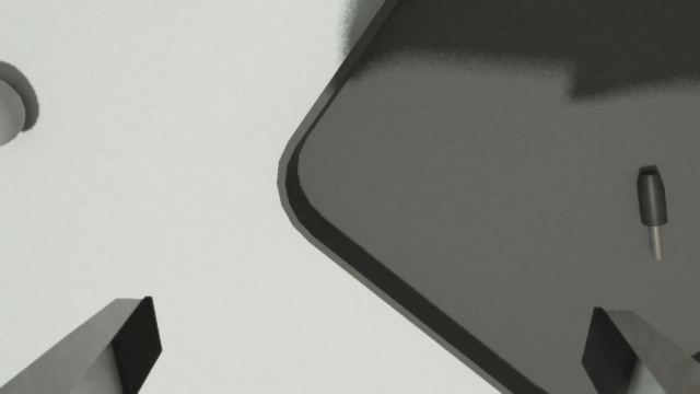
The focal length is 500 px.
(1) So how far away from us is the tray at x=511, y=175 in this picture? I need it in mm.
Solution: 223mm
(2) So how far away from us is the plug at x=653, y=208 in this picture? I need it in mm.
Solution: 204mm
(3) So how far away from us is the point at x=128, y=188 in this picture? I need it in mm.
Solution: 287mm
(4) So how far away from us is the point at x=175, y=364 in this picture? I need it in mm.
Solution: 334mm
(5) So how far away from us is the point at x=371, y=205 in this picture? I need it in mm.
Solution: 247mm
